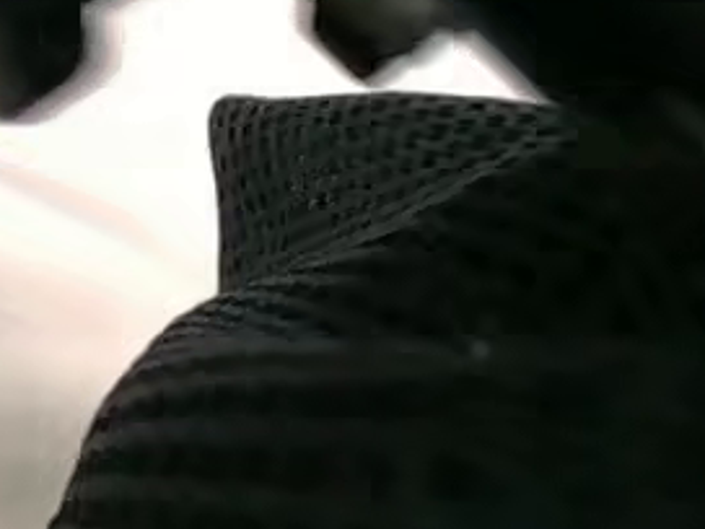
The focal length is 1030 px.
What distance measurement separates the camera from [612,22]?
8.0cm

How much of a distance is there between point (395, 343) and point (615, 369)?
0.016 meters

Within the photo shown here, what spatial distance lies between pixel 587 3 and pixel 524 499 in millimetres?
39

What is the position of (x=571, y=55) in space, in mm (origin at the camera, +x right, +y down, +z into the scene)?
(17, -16, 83)

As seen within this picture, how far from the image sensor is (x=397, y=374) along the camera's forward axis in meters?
0.071

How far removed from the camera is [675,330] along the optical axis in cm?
6.4

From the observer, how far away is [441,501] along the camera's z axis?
64 millimetres

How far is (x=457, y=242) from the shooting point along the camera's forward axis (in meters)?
0.076

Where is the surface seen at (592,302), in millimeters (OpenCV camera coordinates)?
(15, 2, 68)

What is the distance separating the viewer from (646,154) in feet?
0.242

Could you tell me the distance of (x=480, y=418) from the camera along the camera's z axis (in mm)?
65

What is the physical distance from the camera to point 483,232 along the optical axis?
2.97 inches

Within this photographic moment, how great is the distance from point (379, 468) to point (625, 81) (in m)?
0.035

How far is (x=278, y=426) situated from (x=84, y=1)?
0.057 meters

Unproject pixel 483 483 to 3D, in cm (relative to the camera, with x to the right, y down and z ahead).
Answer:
(0.8, 1.3, 6.3)

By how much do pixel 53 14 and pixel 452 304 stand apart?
58 mm

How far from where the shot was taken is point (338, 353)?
2.95 inches
